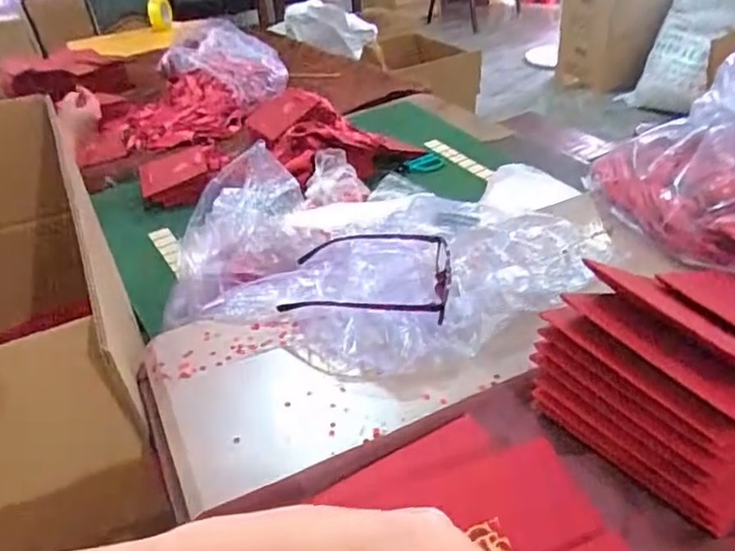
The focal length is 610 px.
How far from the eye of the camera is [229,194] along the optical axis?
2.323 ft

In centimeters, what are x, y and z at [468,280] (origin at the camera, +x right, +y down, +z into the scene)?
(9.5, 0.5, 56.5)

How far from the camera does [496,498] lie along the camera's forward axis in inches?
14.39

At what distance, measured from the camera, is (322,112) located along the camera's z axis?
4.452 ft

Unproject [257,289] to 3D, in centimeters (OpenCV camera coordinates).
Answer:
(-10.4, 1.3, 57.9)

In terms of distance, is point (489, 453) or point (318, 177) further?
point (318, 177)

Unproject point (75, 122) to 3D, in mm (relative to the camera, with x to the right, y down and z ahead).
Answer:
(-693, -363, 1452)

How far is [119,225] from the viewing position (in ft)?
3.97

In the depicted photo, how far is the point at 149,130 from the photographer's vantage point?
1635 millimetres

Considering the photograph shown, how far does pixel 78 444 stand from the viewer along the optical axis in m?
0.54

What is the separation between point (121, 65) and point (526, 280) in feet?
6.11

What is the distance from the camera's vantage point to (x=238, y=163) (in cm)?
73.6

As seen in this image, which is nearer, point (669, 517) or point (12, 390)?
point (669, 517)

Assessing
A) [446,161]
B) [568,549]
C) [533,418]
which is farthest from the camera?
[446,161]

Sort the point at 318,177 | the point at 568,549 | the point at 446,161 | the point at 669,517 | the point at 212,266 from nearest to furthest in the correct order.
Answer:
the point at 568,549 → the point at 669,517 → the point at 212,266 → the point at 318,177 → the point at 446,161

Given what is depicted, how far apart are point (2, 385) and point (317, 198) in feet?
2.24

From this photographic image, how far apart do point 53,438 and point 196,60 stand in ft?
4.55

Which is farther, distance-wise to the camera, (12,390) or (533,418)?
(12,390)

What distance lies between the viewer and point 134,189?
4.363 feet

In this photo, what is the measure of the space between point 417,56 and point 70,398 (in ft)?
7.43

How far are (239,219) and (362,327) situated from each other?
253 mm

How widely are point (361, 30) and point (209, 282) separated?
199.9 cm

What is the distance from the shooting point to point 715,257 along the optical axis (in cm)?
55.4
